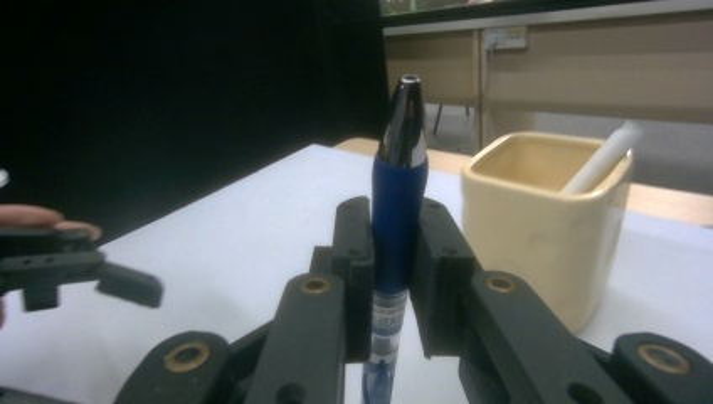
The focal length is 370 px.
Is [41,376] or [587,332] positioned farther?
[41,376]

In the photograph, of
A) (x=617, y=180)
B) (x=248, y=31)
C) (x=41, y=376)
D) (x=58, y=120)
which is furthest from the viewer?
(x=248, y=31)

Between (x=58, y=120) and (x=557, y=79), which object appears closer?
(x=58, y=120)

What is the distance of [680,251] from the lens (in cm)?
29.1

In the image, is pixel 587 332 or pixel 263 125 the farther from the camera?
pixel 263 125

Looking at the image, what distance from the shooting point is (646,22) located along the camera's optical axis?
48.08 inches

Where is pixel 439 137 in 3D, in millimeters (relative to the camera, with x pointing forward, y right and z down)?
(2360, 540, -418)

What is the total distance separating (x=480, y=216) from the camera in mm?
230

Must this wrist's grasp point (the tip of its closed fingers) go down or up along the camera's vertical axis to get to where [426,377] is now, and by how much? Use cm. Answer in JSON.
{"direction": "down", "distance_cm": 10.7}

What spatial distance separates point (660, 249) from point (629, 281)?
5.2 centimetres

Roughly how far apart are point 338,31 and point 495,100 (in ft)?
2.66

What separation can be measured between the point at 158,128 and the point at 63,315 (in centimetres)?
65.2

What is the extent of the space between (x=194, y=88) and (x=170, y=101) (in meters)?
0.08

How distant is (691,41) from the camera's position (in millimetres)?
1168

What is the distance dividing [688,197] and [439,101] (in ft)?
5.28

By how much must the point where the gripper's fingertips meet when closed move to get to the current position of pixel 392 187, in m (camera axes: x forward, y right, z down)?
(-0.033, -0.001, -0.010)

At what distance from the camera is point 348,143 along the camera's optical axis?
2.286 ft

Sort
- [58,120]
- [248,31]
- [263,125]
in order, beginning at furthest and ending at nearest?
[263,125]
[248,31]
[58,120]

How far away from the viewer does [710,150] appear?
1.71 meters

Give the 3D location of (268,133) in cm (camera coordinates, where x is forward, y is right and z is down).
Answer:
(123.0, -29.5, -22.9)

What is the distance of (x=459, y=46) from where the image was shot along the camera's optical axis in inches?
66.07

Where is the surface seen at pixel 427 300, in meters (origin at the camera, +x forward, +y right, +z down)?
(0.078, 0.015, 0.021)

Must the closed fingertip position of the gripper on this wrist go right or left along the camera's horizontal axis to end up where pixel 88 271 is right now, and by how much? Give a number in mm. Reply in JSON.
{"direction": "left", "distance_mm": 175}

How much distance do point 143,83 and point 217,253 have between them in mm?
652

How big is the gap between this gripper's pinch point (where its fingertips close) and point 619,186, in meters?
0.16

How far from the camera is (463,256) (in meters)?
0.07

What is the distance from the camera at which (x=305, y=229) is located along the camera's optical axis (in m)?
0.42
